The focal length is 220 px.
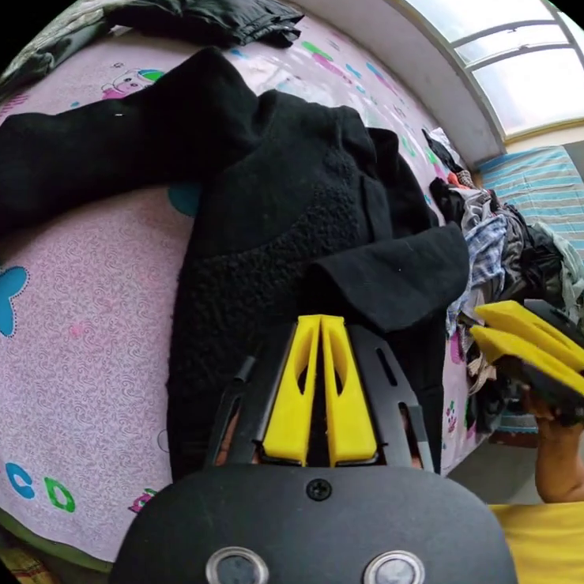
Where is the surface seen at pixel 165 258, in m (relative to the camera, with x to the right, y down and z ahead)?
(-0.119, -0.034, 0.191)

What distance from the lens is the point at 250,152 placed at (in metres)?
0.187

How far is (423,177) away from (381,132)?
13.01 inches

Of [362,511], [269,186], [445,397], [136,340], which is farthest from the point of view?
[445,397]

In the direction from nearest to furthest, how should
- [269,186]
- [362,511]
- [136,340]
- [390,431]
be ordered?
1. [362,511]
2. [390,431]
3. [136,340]
4. [269,186]

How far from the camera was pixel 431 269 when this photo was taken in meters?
0.268

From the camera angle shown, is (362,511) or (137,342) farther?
(137,342)

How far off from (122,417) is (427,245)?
1.338ft

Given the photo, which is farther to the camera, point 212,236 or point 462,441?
point 462,441

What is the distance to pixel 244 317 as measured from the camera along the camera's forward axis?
19.1 centimetres

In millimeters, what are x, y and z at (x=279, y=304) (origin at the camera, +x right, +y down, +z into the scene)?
(-13, 12, 216)

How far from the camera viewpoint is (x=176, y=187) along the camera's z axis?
0.205 metres

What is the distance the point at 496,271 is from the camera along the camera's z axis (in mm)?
474

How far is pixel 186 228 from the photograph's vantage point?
20.6cm

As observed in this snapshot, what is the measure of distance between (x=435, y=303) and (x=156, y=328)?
0.321 meters

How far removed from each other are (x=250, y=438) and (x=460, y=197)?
2.888 feet

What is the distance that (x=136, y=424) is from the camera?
0.147 metres

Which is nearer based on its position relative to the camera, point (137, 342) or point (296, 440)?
point (296, 440)

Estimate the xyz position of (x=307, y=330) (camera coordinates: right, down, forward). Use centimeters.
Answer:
(0.7, 1.9, 10.9)

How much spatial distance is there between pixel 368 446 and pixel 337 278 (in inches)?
6.58

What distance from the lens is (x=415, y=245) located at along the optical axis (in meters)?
0.267

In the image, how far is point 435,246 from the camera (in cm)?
28.0

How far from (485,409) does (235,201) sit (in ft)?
3.305
